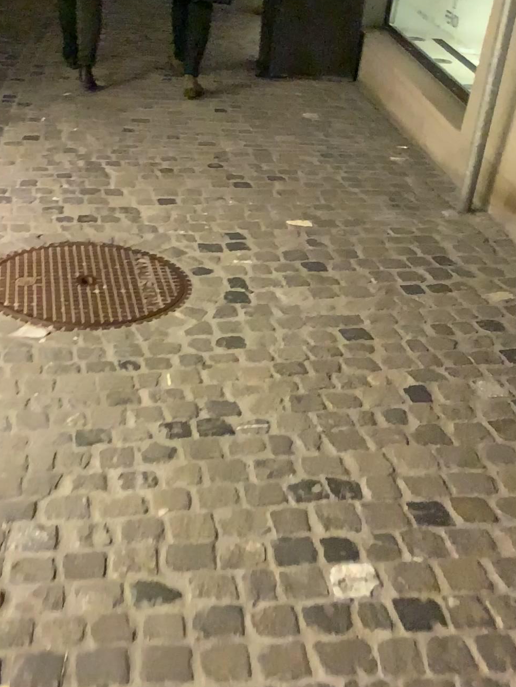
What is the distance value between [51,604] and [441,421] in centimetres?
113

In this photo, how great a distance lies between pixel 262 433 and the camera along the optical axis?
2129 mm

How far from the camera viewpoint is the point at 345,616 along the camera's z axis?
1.61 meters

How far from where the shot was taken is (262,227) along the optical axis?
11.4 feet

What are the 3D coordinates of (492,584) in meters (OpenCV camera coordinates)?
(0.48, 0.49, 1.72)

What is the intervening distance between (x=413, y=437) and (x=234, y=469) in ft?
1.59

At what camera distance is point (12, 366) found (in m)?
2.36

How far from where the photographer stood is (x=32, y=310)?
2671mm

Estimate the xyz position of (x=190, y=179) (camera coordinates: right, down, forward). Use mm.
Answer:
(-316, -765, 3941)

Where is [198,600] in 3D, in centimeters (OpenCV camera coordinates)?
(-12, 50, 161)

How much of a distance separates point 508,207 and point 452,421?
155 cm

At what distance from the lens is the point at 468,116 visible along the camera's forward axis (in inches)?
143

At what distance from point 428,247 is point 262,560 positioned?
1.99 meters

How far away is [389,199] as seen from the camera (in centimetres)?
390

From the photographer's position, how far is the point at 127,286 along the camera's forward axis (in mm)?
2882

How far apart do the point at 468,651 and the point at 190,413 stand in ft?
3.08

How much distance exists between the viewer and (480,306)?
2.91 m

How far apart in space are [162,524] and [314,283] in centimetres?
142
